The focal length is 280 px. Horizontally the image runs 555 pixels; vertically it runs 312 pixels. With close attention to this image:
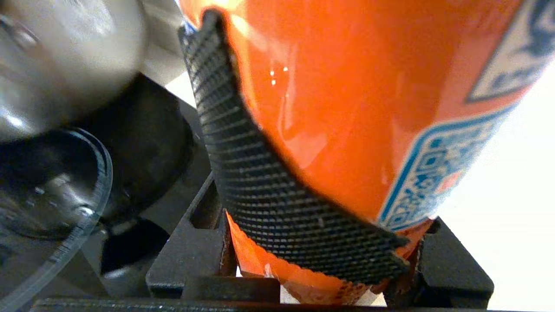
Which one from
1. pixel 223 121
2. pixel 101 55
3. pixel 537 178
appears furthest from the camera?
pixel 101 55

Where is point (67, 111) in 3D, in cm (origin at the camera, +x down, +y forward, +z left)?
(-4.3, 24.8, 18.8)

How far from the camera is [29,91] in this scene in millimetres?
216

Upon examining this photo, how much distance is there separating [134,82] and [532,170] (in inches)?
13.74

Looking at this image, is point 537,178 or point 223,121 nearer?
point 223,121

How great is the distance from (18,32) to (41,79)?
3.7 cm

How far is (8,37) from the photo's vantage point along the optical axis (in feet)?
0.614

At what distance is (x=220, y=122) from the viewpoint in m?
0.059

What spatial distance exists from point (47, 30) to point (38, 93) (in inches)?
2.03

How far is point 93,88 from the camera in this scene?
256 millimetres

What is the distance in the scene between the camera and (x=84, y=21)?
0.719ft

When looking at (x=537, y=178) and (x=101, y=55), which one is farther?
(x=101, y=55)

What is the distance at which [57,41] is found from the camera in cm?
21.0

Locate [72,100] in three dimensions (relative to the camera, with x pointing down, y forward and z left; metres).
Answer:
(-0.052, 0.246, 0.182)

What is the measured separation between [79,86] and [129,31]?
6.8cm

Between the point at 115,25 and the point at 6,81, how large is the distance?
92 millimetres

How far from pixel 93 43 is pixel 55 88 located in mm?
48

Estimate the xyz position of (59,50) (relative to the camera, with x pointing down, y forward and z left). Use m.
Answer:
(-0.084, 0.215, 0.169)

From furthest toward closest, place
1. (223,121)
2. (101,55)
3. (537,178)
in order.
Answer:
(101,55) → (537,178) → (223,121)

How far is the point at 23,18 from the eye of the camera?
18.8 centimetres

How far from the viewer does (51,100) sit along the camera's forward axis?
23.2 centimetres

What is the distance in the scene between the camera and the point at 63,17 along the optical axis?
206 mm
